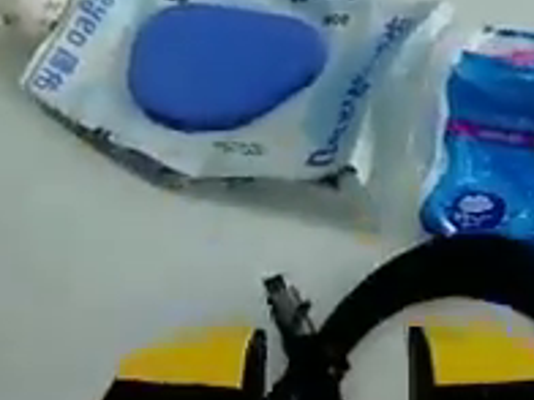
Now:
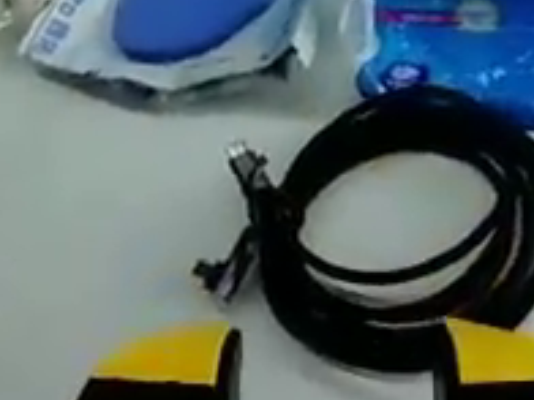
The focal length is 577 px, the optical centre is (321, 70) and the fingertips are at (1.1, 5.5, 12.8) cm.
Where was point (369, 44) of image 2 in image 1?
[437, 161]
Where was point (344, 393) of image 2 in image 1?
out of view
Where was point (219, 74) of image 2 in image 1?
[256, 173]
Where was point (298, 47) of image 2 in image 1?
[356, 163]
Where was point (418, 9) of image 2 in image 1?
[498, 126]
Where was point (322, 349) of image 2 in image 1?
out of view
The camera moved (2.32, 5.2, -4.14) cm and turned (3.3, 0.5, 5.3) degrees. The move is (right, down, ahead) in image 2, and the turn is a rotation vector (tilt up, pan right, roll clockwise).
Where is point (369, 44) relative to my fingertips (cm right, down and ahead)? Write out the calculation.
Same point in image 1: (437, 161)
Lens distortion: small
With the camera's turn undone = (437, 161) rotated by (-3.3, -0.5, -5.3) degrees = (442, 184)
Shift in y = 184 - 44 = 140 px
Pixels from centre = 184 - 70 = 114 px
Depth = (focal length * move down - pixels from centre * move ahead) / shift = (577 * 5.2 - 114 * (-4.14)) / 140 = (3000.4 - (-471.96)) / 140 = 3472.36 / 140 = 24.8 cm
Right of the camera = (x - centre x) * depth / focal length = (369 - 321) * 24.8 / 577 = 2.1 cm
Down from the camera = (y - centre y) * depth / focal length = (44 - 70) * 24.8 / 577 = -1.1 cm
From the fingertips = (right, down, depth) - fingertips = (2.1, -1.1, 24.8) - (1.1, 5.5, 12.8) = (1.0, -6.6, 12.0) cm
Is that point where the fingertips would close? no
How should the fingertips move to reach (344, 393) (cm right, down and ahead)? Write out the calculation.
Same point in image 1: out of view, so can't triangulate
Estimated depth ~ 16.2 cm
Right of the camera ~ 0.7 cm
Down from the camera ~ 10.3 cm
From the fingertips = (right, down, depth) - fingertips = (0.7, 10.3, 16.2) - (1.1, 5.5, 12.8) = (-0.4, 4.8, 3.4) cm
Is that point where the fingertips would close? no
